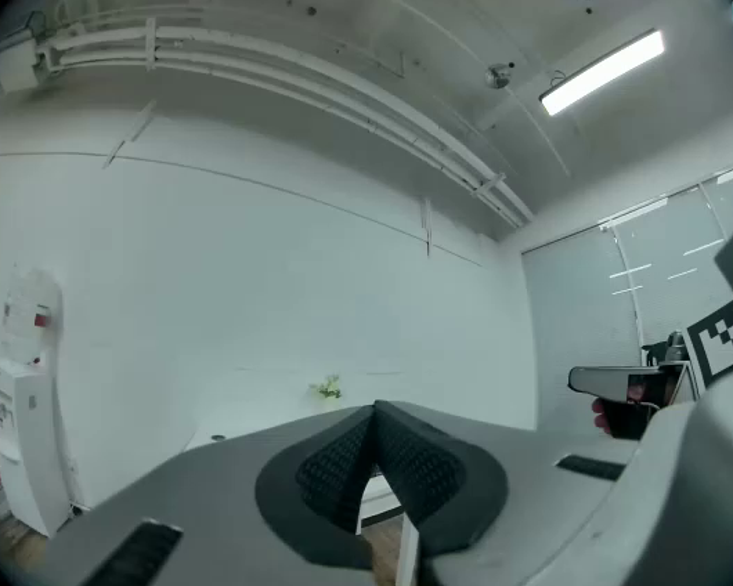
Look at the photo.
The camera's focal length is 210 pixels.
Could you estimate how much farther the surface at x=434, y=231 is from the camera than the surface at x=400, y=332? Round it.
about 0.5 m
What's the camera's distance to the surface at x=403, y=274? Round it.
about 1.7 m
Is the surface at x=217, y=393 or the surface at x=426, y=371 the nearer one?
the surface at x=217, y=393
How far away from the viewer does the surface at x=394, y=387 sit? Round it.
about 1.3 m
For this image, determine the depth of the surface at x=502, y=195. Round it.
about 2.1 m
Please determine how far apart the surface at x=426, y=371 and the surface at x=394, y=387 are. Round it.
about 0.3 m
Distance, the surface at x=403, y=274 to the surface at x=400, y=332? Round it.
about 0.5 m
